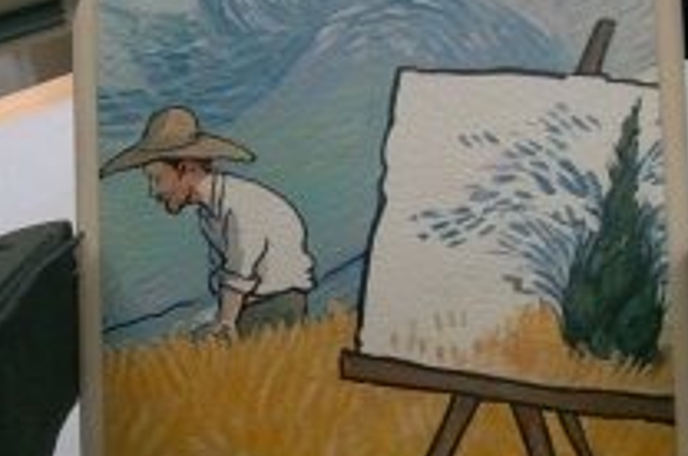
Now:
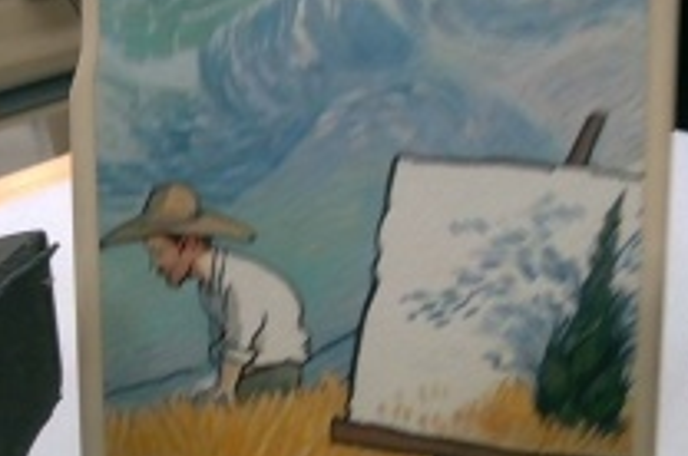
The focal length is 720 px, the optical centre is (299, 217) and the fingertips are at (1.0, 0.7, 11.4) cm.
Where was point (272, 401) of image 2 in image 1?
[276, 333]
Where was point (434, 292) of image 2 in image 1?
[446, 210]
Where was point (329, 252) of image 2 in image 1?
[333, 171]
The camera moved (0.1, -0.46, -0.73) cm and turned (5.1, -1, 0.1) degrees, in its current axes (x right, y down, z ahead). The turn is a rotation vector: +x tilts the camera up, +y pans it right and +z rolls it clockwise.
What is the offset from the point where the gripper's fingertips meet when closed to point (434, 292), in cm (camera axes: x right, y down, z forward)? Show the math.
In image 1: (446, 210)
Lens distortion: small
Without the rotation = (446, 210) rotated by (-5.1, 1, -0.1) degrees = (460, 274)
Shift in x = 460 - 434 = 26 px
Pixels from centre = 460 - 299 = 161 px
Depth = (focal length · move right - pixels from centre · move ahead) / shift = (720 · 0.1 - 161 · (-0.73)) / 26 = (72 - (-117.53)) / 26 = 189.53 / 26 = 7.3 cm
Right of the camera = (x - centre x) · depth / focal length = (434 - 299) · 7.3 / 720 = 1.4 cm
Down from the camera = (y - centre y) · depth / focal length = (292 - 217) · 7.3 / 720 = 0.8 cm
From the fingertips = (right, down, depth) - fingertips = (1.4, 0.8, 7.3) - (1.0, 0.7, 11.4) = (0.4, 0.1, -4.1) cm
Would the fingertips close on that exact spot? maybe
